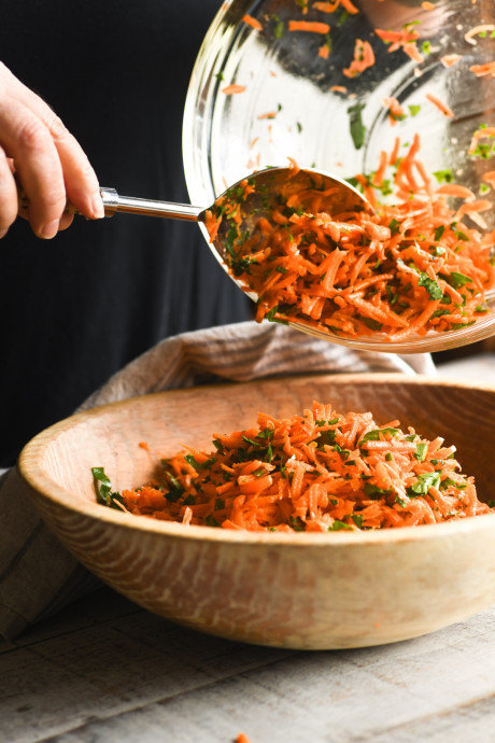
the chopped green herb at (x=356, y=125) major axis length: 3.0 centimeters.
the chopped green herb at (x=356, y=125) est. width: 1.0 centimeters.
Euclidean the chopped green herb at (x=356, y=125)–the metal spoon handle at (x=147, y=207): 19.0 centimeters.
